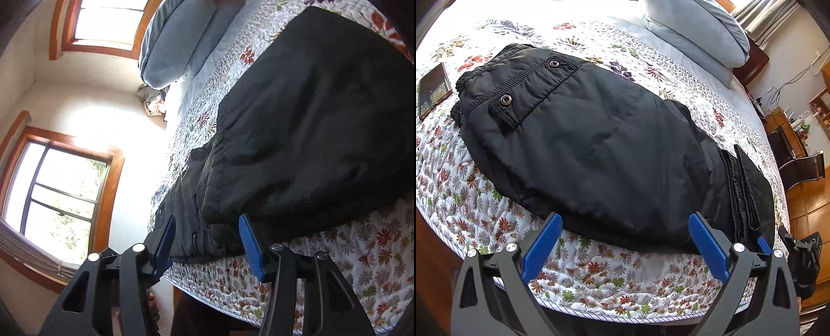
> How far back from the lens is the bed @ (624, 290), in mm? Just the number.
149
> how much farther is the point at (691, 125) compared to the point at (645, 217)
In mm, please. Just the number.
124
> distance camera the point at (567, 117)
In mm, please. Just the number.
146
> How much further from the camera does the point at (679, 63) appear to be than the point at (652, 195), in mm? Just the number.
433
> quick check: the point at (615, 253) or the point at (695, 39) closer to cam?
point at (615, 253)
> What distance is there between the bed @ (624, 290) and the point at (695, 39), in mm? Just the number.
1025
